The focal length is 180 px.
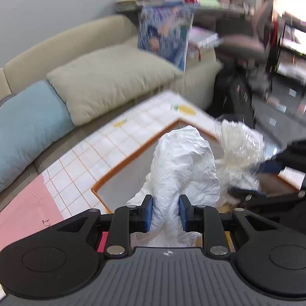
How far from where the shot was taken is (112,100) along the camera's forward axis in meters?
0.519

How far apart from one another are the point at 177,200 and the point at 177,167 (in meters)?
0.026

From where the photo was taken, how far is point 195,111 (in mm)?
556

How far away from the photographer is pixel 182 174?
0.445ft

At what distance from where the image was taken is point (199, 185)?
142mm

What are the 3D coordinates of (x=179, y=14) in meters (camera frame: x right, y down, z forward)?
(0.100, -0.603, 0.582)

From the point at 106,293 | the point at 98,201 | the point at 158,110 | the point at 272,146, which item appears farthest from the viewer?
the point at 272,146

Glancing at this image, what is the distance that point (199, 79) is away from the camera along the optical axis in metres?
0.786

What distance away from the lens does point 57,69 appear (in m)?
0.628

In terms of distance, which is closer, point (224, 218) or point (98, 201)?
point (224, 218)

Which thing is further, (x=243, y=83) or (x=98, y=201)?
(x=243, y=83)

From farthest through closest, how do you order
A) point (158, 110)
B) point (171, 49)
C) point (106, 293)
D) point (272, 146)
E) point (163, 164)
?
point (272, 146), point (171, 49), point (158, 110), point (163, 164), point (106, 293)

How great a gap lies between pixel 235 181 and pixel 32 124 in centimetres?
54.0

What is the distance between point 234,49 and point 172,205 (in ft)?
4.613

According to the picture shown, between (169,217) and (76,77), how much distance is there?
0.592 meters

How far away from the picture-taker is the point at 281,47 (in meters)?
1.087

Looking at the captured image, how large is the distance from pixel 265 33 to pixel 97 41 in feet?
4.154

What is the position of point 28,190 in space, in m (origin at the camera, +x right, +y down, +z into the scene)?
(-0.348, 0.102, 0.392)

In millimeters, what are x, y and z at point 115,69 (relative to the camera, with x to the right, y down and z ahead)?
(-135, -286, 553)

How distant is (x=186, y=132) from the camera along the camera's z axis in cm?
15.8

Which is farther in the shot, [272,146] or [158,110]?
[272,146]

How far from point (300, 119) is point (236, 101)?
2.797ft

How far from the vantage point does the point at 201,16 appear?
951mm
